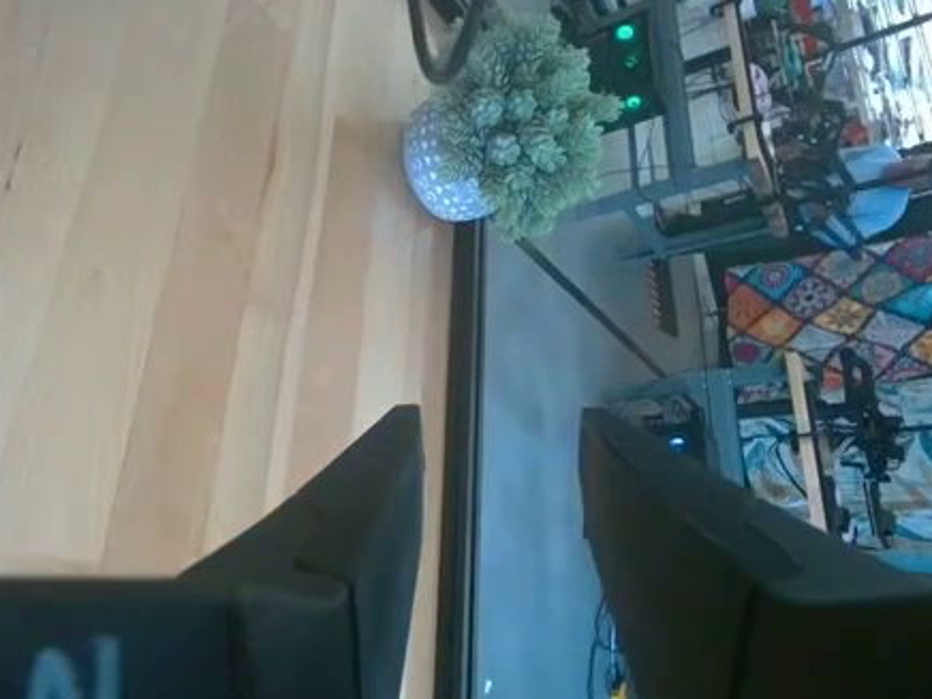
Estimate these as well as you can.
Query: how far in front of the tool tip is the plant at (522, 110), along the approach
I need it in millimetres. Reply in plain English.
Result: In the gripper's forward direction, the gap from the tips to the plant at (522, 110) measures 368 mm.
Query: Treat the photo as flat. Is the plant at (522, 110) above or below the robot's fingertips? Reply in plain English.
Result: In the photo, the plant at (522, 110) is above the robot's fingertips.
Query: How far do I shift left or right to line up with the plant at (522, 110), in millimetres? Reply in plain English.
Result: I need to move sideways to line up with the plant at (522, 110), and the move is 46 mm to the right.
